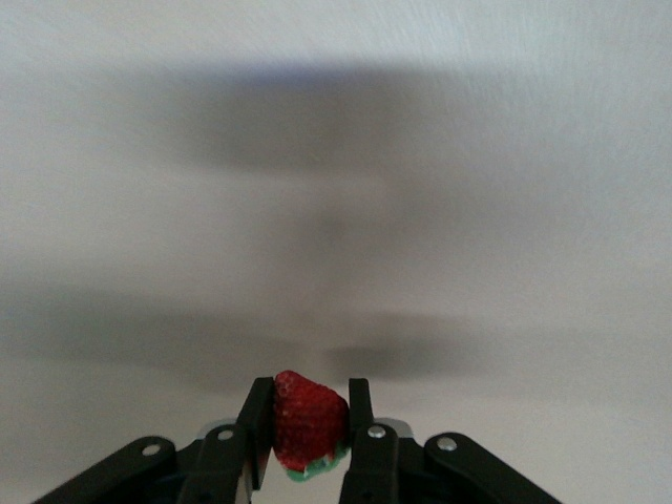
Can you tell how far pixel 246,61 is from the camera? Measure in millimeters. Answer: Looks like 130 mm.
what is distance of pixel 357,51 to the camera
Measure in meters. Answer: That's 0.126 m.
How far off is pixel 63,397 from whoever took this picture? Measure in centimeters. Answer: It's 19.4 cm away.
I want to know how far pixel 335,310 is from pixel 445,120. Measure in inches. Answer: Straight line: 3.2 in.
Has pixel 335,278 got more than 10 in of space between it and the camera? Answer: nope
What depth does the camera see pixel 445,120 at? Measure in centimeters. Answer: Roughly 13.2 cm from the viewpoint.
